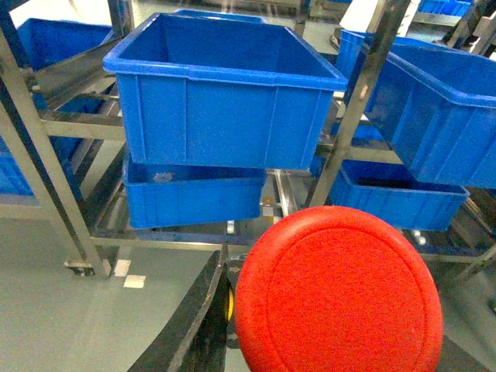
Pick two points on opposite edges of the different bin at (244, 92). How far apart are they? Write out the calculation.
True size ≈ 31.5 cm
Opposite edges: (119, 87), (331, 96)
Size in the image = √((331 - 119)² + (96 - 87)²) = 212 px
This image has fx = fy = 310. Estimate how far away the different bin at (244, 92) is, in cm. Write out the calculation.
Distance = focal length × true size / size in the image = 310 × 31.5 / 212 = 46.1 cm
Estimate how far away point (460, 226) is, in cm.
118.2
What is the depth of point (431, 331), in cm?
6.1
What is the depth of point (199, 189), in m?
0.929
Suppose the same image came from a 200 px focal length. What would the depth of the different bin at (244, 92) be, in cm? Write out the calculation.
Distance = focal length × true size / size in the image = 200 × 31.5 / 212 = 29.7 cm
